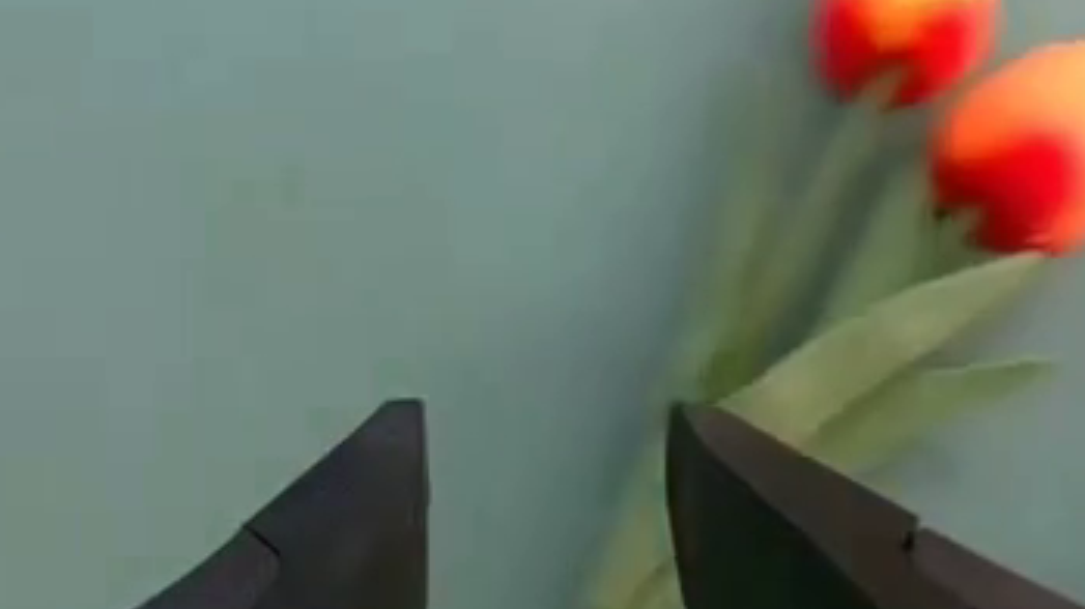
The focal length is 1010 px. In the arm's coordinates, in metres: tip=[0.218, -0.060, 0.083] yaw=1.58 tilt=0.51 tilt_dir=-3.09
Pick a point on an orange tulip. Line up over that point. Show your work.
Orange tulip: pixel (906, 10)
Where the gripper would land: (538, 431)
Error right in the image ≈ 0.071 m
Error up in the image ≈ 0.080 m
Image right, in the arm's axes = (cos(yaw), sin(yaw)) = (cos(1.58), sin(1.58)) = (-0.009, 1.000)
Image up, in the arm's axes = (-sin(yaw), cos(yaw)) = (-1.000, -0.009)
Move = error right × image right + error up × image up = 0.071 × (-0.009, 1.000) + 0.080 × (-1.000, -0.009) = (-0.081, 0.070) m
Target = tip + move = (0.218, -0.060) + (-0.081, 0.070) = (0.137, 0.010) m
Distance to move = √((-0.081)² + 0.070²) = 0.107 m
Lined up already (within 0.02 m)? 0.107 ≥ 0.02, so no
